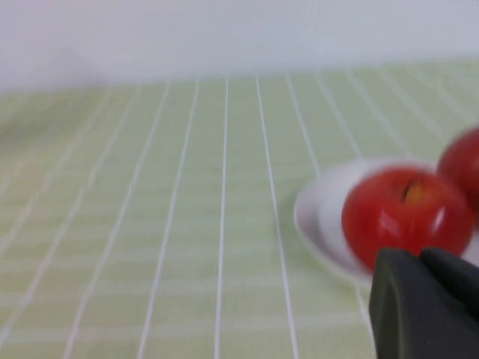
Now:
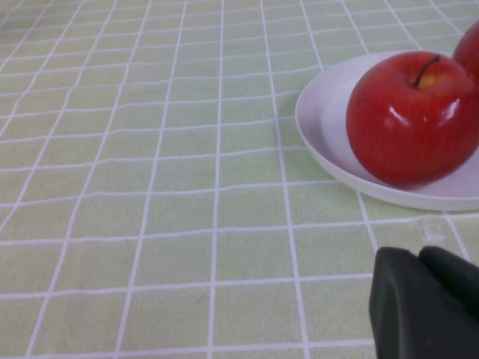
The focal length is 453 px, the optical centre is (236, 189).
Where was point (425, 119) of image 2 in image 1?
[414, 225]
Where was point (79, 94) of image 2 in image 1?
[92, 193]
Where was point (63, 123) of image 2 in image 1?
[75, 220]
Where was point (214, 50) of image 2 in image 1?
[218, 153]
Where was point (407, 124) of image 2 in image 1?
[398, 229]
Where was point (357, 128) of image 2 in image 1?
[351, 228]
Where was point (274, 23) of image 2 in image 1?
[273, 130]
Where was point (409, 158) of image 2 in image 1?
hidden
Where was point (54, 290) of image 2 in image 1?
out of view
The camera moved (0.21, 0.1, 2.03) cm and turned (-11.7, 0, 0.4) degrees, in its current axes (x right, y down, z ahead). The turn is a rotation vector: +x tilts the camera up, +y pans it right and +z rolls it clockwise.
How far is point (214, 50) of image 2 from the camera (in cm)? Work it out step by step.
Same point in image 1: (218, 153)
Lens distortion: small
Without the rotation = (218, 153) rotated by (11.7, 0, -0.4) degrees = (217, 57)
Parallax in y = 57 - 50 = 7 px, too small to triangulate
Estimated depth ≈ 48.2 cm
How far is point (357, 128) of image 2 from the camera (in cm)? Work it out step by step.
Same point in image 1: (351, 228)
Lens distortion: small
Without the rotation = (351, 228) rotated by (11.7, 0, -0.4) degrees = (351, 134)
Parallax in x = 351 - 357 = -6 px, too small to triangulate
Estimated depth ≈ 28.2 cm
